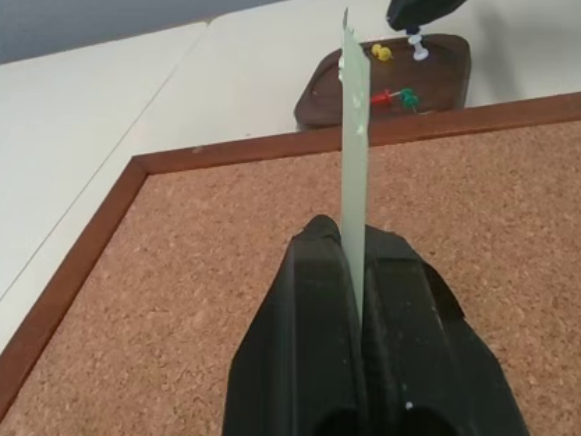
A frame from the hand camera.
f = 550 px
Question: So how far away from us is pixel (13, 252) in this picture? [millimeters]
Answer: About 296 mm.

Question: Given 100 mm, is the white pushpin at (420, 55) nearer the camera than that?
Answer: No.

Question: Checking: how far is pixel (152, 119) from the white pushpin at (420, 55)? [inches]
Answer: About 7.2 in.

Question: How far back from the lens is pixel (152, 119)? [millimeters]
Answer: About 376 mm.

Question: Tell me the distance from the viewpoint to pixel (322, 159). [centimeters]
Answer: About 25.3 cm.

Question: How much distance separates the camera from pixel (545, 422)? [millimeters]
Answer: About 137 mm.

